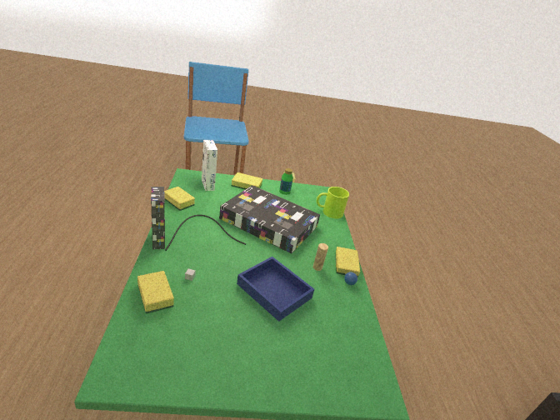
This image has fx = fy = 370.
- Which has the larger distance to the camera, the mug at (x=334, y=202) or the sponge at (x=347, y=261)?
- The mug.
- Which has the larger distance to the camera, the bottle at (x=286, y=182) or the cylinder at (x=320, y=257)?
- The bottle.
- Which has the larger distance to the camera, pixel (x=317, y=198) or pixel (x=116, y=268)?
- Pixel (x=116, y=268).
- Which has the larger distance to the camera, pixel (x=253, y=207) or pixel (x=383, y=333)?
- Pixel (x=383, y=333).
- Which has the larger distance to the camera, pixel (x=279, y=251) or pixel (x=163, y=204)?
- Pixel (x=279, y=251).
- Estimate the real-world distance between the cylinder at (x=320, y=257) and the bottle at (x=286, y=182).
- 1.5 feet.
- If I'm looking through this camera, how far away is pixel (x=282, y=245)?
- 4.1 feet.
